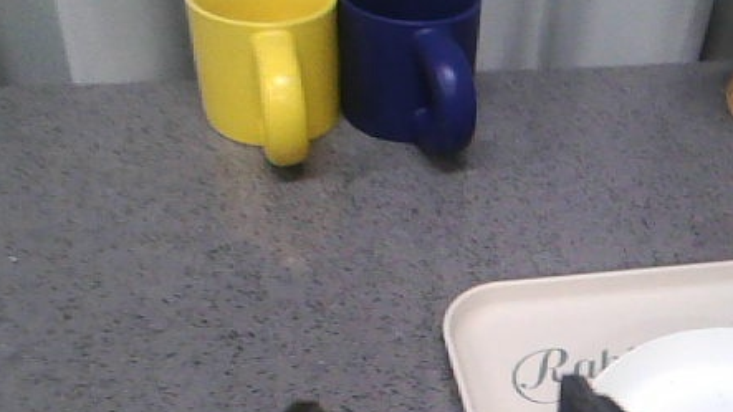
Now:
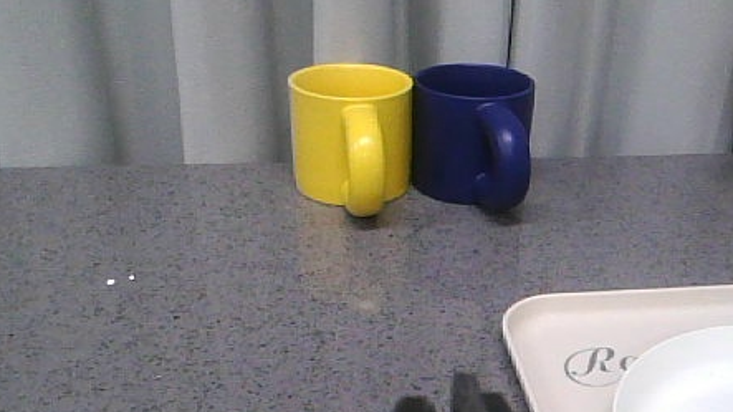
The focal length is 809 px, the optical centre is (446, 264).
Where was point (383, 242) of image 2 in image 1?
[308, 200]
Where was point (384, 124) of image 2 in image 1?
[303, 56]
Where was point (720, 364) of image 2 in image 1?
[682, 373]
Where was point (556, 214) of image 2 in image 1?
[506, 153]
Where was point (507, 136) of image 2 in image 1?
[448, 72]
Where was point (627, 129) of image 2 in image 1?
[587, 36]
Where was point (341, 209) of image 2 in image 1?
[259, 152]
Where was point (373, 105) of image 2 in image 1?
[288, 31]
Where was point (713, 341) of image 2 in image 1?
[676, 348]
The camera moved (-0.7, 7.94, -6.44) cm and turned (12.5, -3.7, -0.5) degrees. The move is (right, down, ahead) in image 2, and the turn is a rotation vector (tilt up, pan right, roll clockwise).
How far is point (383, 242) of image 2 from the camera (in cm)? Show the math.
Same point in image 1: (308, 200)
Lens distortion: small
With the camera's turn undone = (308, 200) rotated by (-12.5, 3.7, 0.5) degrees = (361, 376)
Shift in y = 376 - 242 = 134 px
Pixels from centre = 376 - 264 = 112 px
Depth = (focal length * move down - pixels from centre * move ahead) / shift = (809 * 7.94 - 112 * (-6.44)) / 134 = (6423.46 - (-721.28)) / 134 = 7144.74 / 134 = 53.3 cm
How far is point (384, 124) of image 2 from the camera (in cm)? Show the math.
Same point in image 1: (303, 56)
Lens distortion: small
With the camera's turn undone = (303, 56) rotated by (-12.5, 3.7, 0.5) degrees = (361, 237)
Shift in y = 237 - 124 = 113 px
Pixels from centre = 237 - 264 = -27 px
Depth = (focal length * move down - pixels from centre * move ahead) / shift = (809 * 7.94 - (-27) * (-6.44)) / 113 = (6423.46 - 173.88) / 113 = 6249.58 / 113 = 55.3 cm
